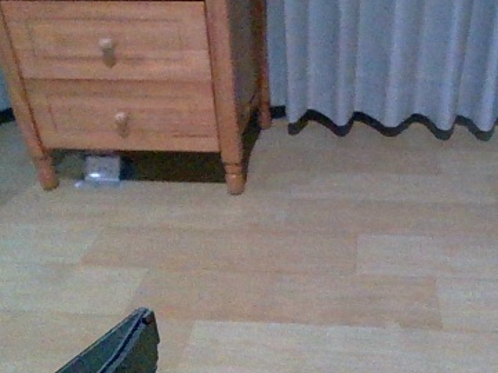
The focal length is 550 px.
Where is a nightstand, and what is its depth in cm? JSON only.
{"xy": [128, 33], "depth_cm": 96.2}
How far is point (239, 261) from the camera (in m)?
1.007
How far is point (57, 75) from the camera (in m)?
1.006
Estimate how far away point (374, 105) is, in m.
1.369
